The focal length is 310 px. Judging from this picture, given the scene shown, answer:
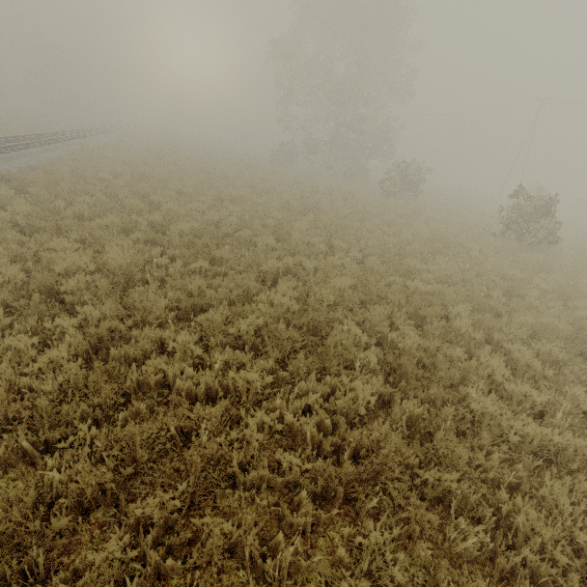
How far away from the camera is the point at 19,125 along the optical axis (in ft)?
96.6

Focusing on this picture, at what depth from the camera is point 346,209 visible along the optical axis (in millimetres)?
15756

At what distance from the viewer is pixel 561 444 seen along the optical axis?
4.38 meters

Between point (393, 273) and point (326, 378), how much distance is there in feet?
16.8

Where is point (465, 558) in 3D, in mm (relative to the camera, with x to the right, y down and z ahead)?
(1704, 2616, 3033)

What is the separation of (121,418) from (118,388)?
414mm

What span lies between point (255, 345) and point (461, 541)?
367 cm

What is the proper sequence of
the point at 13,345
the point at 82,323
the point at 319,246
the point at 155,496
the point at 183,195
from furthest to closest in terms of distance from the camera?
the point at 183,195
the point at 319,246
the point at 82,323
the point at 13,345
the point at 155,496

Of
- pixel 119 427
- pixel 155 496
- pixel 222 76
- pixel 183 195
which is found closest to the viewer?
pixel 155 496

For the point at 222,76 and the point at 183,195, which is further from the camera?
the point at 222,76

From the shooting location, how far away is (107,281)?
5720 mm

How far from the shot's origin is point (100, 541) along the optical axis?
281 centimetres

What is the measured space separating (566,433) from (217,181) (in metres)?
18.4

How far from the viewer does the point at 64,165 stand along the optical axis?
49.8 ft

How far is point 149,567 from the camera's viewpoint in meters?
2.50

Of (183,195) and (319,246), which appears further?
(183,195)

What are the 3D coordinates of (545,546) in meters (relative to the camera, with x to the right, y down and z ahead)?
(2.52, 2.54, 3.06)

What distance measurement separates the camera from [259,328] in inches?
222

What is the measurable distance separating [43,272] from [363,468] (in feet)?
21.8

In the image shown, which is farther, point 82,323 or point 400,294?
point 400,294
